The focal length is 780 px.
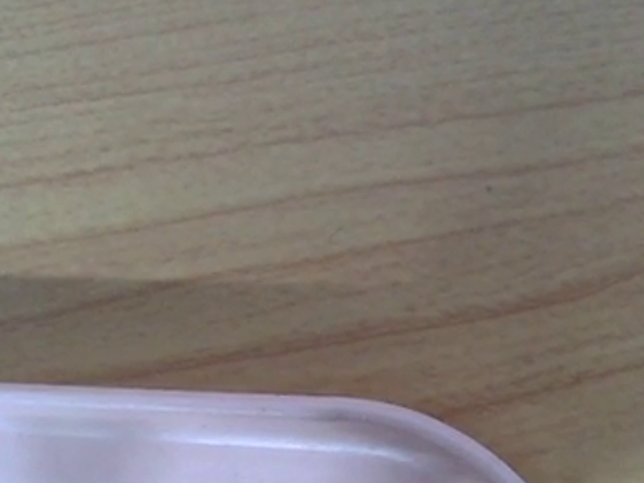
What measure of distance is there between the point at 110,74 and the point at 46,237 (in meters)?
0.028

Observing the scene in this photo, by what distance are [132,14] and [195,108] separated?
0.018m

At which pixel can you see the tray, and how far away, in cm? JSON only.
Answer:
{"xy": [130, 446], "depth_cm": 12.0}

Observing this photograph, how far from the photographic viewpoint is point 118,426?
0.391 feet

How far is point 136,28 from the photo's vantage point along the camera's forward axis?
0.413ft

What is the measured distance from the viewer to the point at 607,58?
0.111m

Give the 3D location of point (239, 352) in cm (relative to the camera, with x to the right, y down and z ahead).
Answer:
(-1.3, 1.7, 12.1)

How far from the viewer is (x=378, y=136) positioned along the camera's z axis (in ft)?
0.385

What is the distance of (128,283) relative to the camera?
125 millimetres

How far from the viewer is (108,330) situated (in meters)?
0.125

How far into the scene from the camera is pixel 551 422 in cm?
11.1

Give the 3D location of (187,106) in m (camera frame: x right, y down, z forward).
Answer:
(-0.021, -0.021, 0.124)

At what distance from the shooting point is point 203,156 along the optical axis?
12.3 centimetres

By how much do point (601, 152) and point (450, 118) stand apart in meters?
0.022
